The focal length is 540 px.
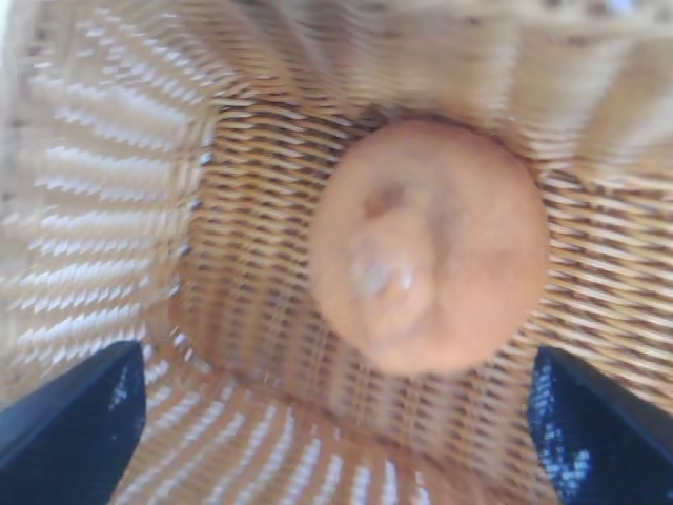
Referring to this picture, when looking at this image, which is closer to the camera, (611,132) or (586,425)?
(586,425)

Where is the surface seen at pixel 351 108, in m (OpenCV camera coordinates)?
(0.004, -0.053, 0.208)

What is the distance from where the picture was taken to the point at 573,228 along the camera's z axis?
194 mm

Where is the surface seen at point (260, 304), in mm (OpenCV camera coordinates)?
(-35, 26, 233)

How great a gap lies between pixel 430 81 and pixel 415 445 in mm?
139

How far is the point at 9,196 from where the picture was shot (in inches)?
6.94

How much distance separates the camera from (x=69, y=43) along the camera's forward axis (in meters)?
0.171

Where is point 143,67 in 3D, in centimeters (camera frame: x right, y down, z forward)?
(-7.1, -6.4, 19.5)

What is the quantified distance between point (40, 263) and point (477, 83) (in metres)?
0.158

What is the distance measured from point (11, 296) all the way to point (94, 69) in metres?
0.081

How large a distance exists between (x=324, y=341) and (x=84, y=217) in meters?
0.104

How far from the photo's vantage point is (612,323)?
193 mm

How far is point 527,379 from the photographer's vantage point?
203mm

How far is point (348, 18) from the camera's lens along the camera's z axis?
0.488 ft

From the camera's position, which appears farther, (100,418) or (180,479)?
(180,479)

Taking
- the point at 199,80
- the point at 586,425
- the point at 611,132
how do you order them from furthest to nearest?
the point at 199,80 > the point at 611,132 > the point at 586,425

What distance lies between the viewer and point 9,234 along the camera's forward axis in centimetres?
17.8

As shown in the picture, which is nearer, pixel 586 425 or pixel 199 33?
pixel 586 425

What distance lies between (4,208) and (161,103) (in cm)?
6.8

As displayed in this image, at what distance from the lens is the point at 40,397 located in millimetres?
91

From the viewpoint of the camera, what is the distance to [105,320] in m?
0.221

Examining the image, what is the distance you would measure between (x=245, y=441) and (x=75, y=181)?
117 millimetres

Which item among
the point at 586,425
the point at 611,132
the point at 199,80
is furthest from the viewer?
the point at 199,80
